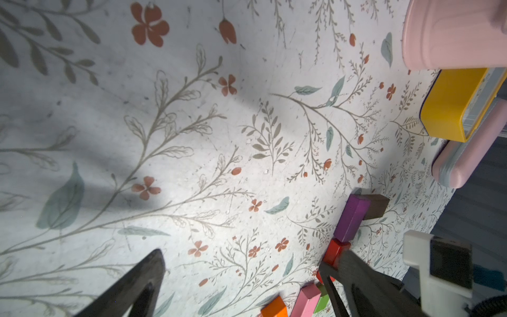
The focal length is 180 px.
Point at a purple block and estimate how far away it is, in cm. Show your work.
Position in the image: (356, 206)
Endpoints: (341, 242), (360, 198)
Apparent size = √((360 - 341)² + (242 - 198)²) = 48 px
Actual size ≈ 5.9 cm
Depth = focal length · actual size / apparent size = 180 · 5.9 / 48 = 22.1 cm
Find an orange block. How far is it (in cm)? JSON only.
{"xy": [277, 304], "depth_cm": 21.5}
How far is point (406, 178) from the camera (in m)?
0.311
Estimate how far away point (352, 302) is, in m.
0.084
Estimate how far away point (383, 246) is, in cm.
37.0
